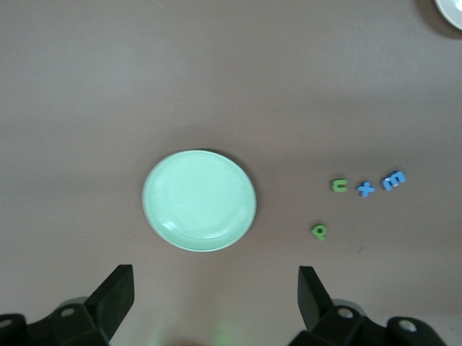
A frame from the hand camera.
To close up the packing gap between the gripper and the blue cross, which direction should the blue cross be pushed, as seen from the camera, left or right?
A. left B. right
A. left
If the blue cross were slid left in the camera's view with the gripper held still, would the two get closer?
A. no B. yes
B. yes
